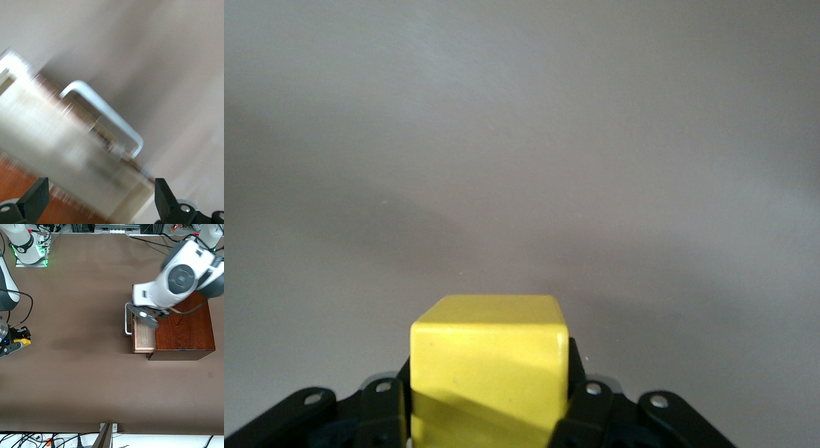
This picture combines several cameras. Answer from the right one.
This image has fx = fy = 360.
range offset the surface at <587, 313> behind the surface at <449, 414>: 20.0cm.
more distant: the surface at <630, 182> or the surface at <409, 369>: The surface at <630, 182>.
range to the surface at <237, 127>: 31.6cm.
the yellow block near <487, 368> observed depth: 11.3cm.
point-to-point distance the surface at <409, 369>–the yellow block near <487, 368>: 3.3cm.
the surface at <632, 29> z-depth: 26.6cm.
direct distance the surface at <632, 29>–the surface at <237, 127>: 34.3cm.
